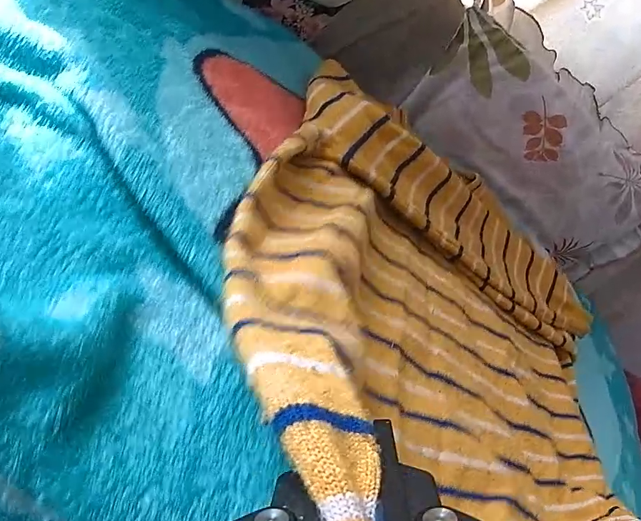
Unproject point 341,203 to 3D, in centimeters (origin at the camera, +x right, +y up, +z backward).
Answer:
(1.3, 3.7, -28.0)

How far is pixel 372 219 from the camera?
1.019ft

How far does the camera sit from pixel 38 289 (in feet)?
0.461

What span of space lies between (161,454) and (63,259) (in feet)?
0.280

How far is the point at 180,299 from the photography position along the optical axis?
7.16 inches

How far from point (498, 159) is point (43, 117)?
52.2cm

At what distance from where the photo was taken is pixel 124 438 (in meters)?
0.130

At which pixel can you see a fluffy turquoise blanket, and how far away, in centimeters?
[1,238], 14.0 centimeters

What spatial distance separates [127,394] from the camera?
14.1 centimetres

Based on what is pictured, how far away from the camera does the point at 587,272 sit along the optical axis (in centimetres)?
67.7

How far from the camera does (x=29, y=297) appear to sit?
0.447 ft

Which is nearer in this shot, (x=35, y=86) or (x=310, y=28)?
(x=35, y=86)

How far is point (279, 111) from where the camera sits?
0.343 meters

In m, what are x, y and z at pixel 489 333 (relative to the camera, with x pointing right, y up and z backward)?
(0.140, -0.059, -0.343)

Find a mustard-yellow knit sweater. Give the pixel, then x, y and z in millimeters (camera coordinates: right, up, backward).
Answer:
(429,338), at (72, -51, -281)

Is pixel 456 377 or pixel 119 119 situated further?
pixel 456 377

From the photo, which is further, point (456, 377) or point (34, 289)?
point (456, 377)

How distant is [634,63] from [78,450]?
70.9 cm

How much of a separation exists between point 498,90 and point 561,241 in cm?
27.9
